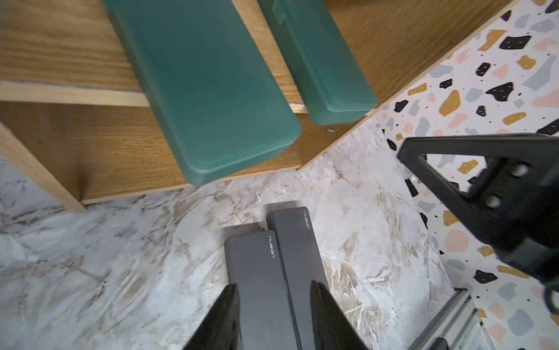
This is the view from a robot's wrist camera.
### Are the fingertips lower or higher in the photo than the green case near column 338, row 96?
Lower

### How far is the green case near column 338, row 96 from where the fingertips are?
About 13.9 cm

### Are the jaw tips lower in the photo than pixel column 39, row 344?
No

